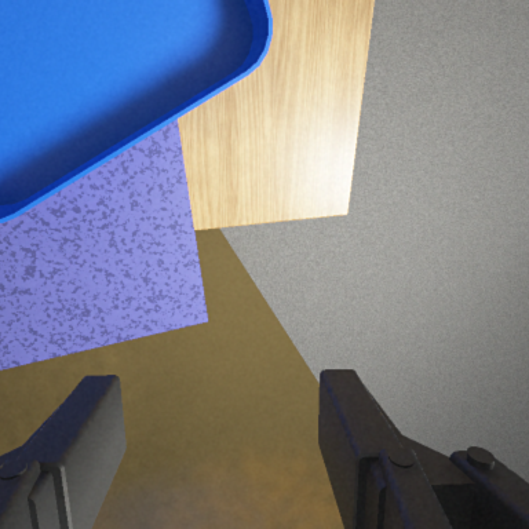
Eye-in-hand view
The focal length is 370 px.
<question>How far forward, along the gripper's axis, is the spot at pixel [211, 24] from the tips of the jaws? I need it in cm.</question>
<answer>23.7cm.</answer>
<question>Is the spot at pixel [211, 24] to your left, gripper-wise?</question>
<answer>Yes.</answer>
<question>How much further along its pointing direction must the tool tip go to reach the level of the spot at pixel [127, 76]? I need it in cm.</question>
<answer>22.9cm.</answer>
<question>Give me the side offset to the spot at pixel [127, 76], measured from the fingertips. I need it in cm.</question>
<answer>Left by 8.5cm.</answer>
